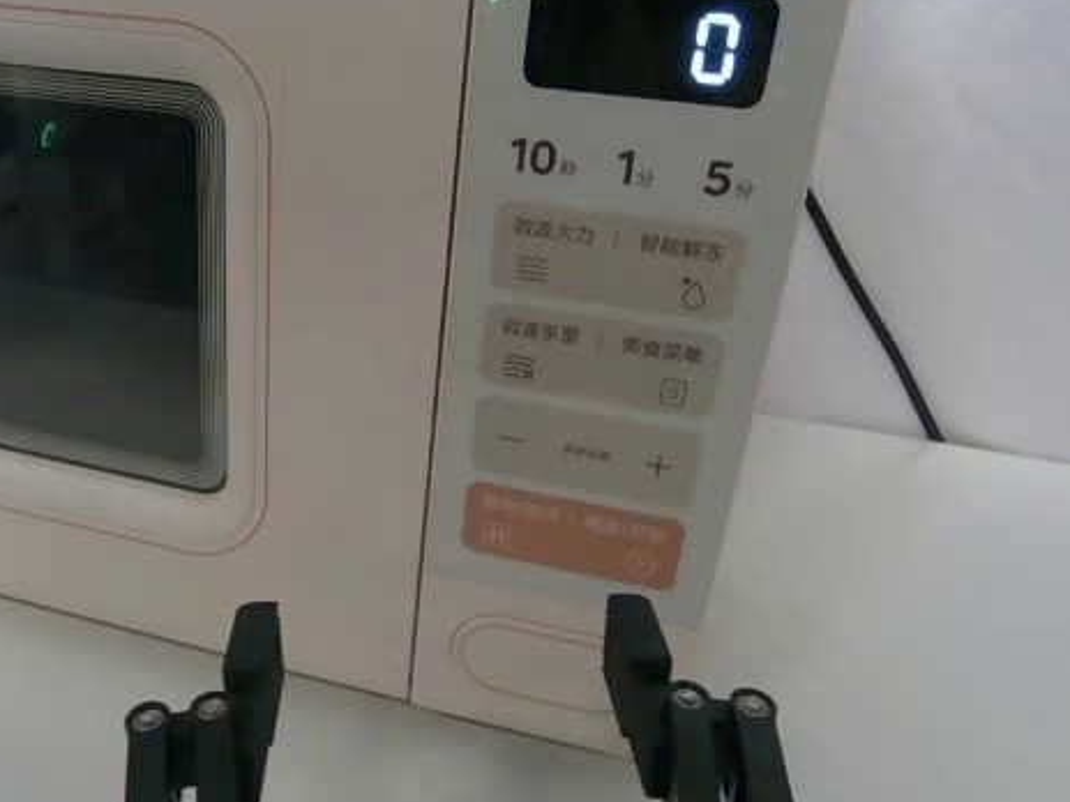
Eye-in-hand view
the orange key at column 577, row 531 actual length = 59 mm.
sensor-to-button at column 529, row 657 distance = 267 mm.
